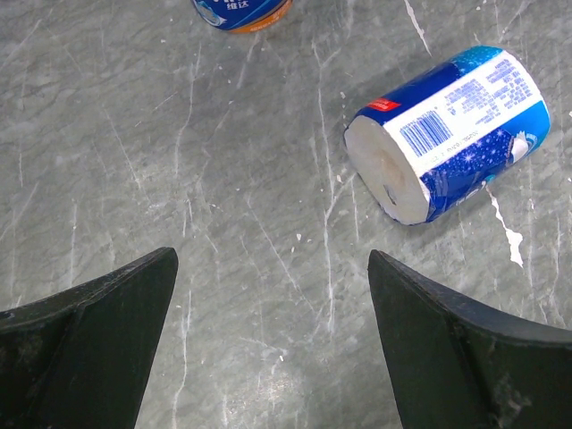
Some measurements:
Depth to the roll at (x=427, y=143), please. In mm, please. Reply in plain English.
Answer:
Close to 234 mm.
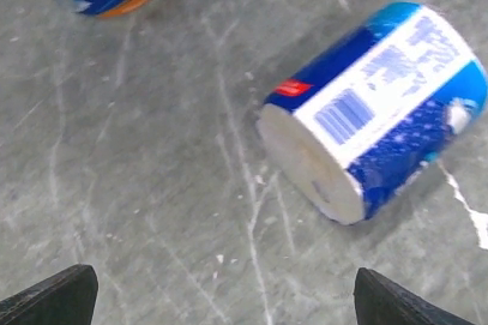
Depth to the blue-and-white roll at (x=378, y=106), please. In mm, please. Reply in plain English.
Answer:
Close to 266 mm.
